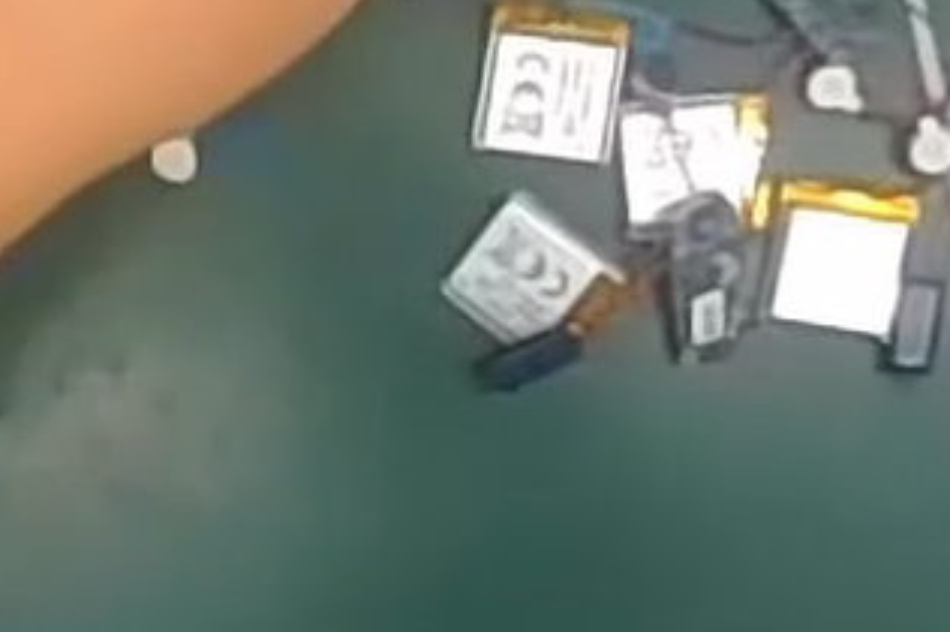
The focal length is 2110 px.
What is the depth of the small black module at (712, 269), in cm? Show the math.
Edge pixels: (707, 195), (704, 363)
True size ≈ 2.6 cm
Size in the image = sqrt((707 - 704)^2 + (363 - 195)^2) = 168 px
Distance from the camera = focal length * true size / size in the image = 2110 * 2.6 / 168 = 32.7 cm
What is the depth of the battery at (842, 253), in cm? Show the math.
Edge pixels: (856, 186), (825, 332)
True size ≈ 2.3 cm
Size in the image = sqrt((856 - 825)^2 + (332 - 186)^2) = 149 px
Distance from the camera = focal length * true size / size in the image = 2110 * 2.3 / 149 = 32.6 cm
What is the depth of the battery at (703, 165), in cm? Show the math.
Edge pixels: (617, 160), (766, 160)
True size ≈ 2.3 cm
Size in the image = 766 - 617 = 149 px
Distance from the camera = focal length * true size / size in the image = 2110 * 2.3 / 149 = 32.6 cm
